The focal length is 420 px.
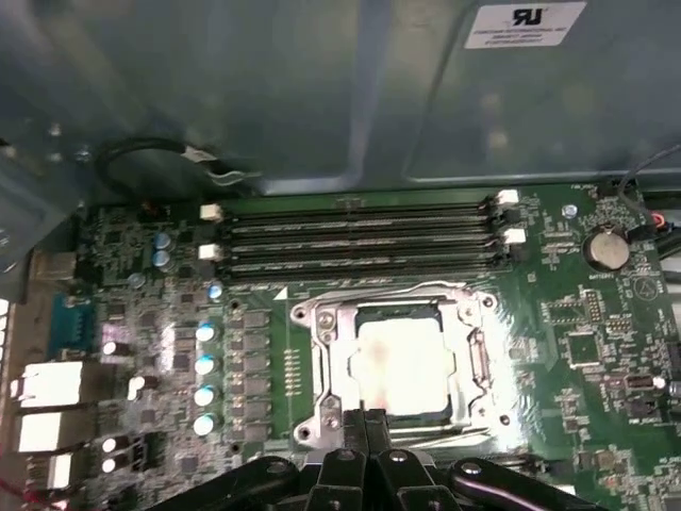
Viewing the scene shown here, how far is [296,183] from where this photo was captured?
0.22 metres

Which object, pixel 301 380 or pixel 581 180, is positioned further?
pixel 581 180

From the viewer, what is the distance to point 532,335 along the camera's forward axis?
0.695ft

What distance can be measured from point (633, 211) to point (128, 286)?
0.900 feet

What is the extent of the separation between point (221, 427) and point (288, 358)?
0.04 metres

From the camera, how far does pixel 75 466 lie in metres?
0.18

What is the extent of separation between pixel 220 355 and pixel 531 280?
0.534 ft

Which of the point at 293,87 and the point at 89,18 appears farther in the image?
the point at 293,87

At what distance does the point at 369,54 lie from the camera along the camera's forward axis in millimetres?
133

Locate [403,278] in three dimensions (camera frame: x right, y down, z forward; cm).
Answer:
(3.3, 0.9, 21.7)

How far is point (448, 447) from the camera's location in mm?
196

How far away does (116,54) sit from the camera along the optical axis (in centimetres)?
12.7

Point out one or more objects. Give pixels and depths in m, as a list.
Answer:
- cpu [404, 363]: 0.200 m

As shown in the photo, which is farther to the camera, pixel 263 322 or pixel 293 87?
pixel 263 322

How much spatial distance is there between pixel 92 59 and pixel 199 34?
36 millimetres

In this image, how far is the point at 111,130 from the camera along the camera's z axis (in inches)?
6.40

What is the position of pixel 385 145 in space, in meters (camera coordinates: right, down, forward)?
(0.021, -0.052, 0.189)

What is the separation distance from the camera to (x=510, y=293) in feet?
0.71
